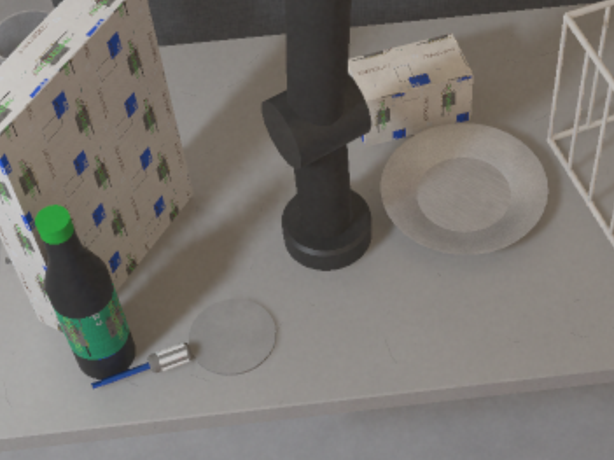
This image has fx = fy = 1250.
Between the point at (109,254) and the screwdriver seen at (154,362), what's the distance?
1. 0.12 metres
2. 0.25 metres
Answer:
1.
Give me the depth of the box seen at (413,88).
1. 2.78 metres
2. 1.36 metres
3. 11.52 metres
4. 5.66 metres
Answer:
2.
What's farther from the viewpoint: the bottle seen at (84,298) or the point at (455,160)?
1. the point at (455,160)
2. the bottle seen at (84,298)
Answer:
1.
